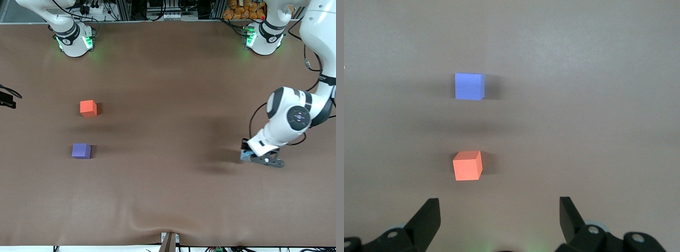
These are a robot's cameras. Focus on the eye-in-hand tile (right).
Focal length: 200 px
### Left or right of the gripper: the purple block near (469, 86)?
From what I can see, left.

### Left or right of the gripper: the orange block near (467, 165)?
From what I can see, left.

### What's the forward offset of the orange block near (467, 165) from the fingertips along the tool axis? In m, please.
0.359m in the pointing direction.

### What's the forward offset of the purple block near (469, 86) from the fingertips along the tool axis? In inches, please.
Approx. 12.7in.

